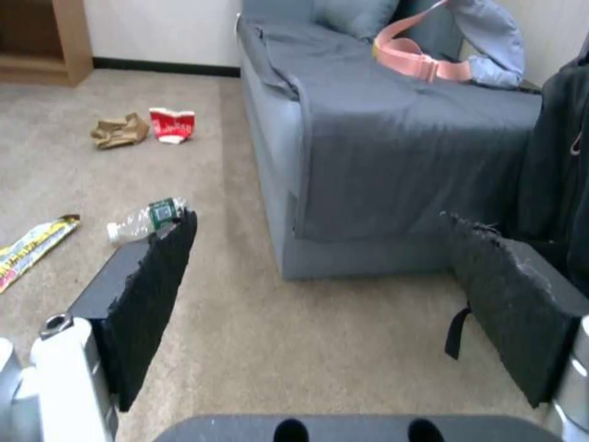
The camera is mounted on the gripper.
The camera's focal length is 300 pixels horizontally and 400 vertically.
Prompt: Depth to the red-and-white carton at pixel (172, 124), please. (Unit: centimeters)
Response: Roughly 111.7 centimetres.

Prompt: is the bottle at pixel (147, 218) closer than 46 centimetres to the camera
Response: Nope

Prompt: Nearer to camera: the spot at pixel (65, 95), or the spot at pixel (276, 240)?
Response: The spot at pixel (276, 240) sits closer.

Prompt: Check whether the distance from the camera to the spot at pixel (493, 256) exceeds 4 centimetres.
Response: Yep

